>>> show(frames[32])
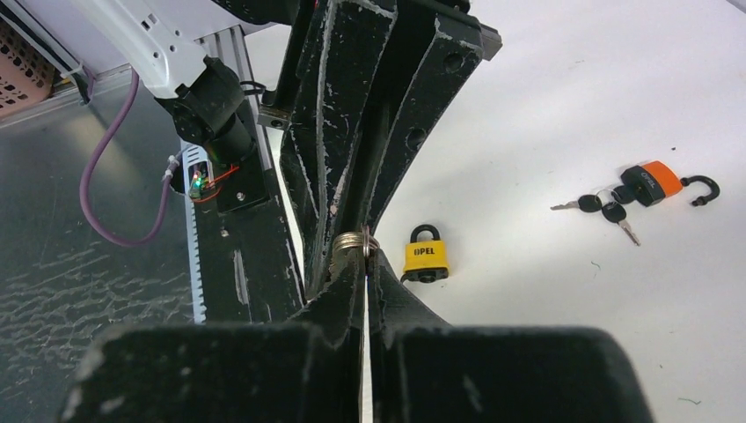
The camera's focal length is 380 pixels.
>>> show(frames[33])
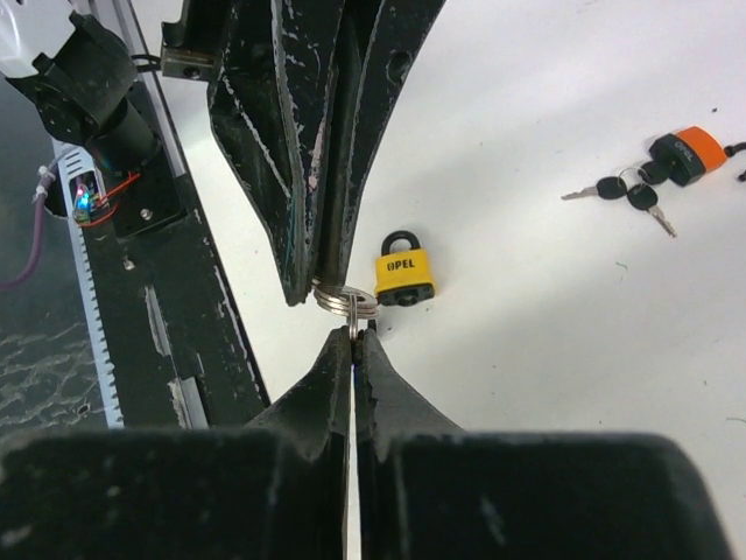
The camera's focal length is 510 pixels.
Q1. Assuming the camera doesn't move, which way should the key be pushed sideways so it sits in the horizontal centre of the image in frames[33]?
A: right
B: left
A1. B

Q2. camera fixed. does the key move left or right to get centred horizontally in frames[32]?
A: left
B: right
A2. A

